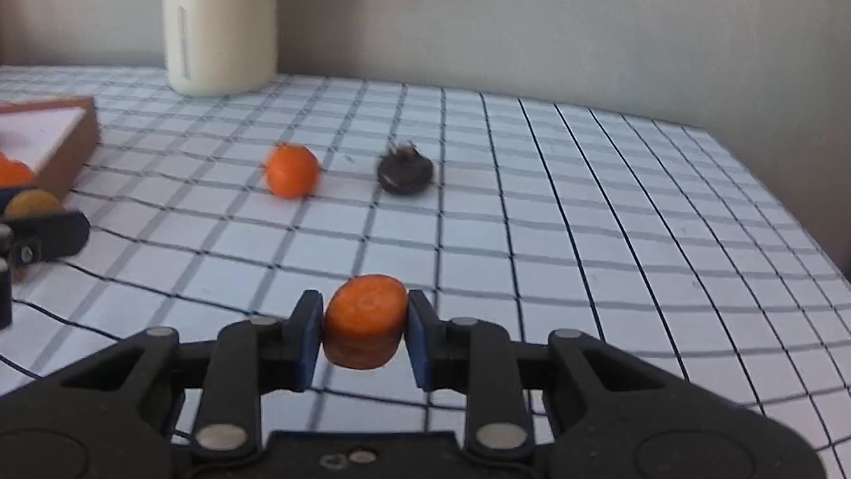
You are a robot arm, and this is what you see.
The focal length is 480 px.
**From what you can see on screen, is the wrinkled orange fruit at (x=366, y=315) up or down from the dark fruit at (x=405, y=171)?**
down

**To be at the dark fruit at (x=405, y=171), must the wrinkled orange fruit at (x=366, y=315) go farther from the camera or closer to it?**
farther

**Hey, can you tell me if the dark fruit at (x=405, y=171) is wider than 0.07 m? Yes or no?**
no

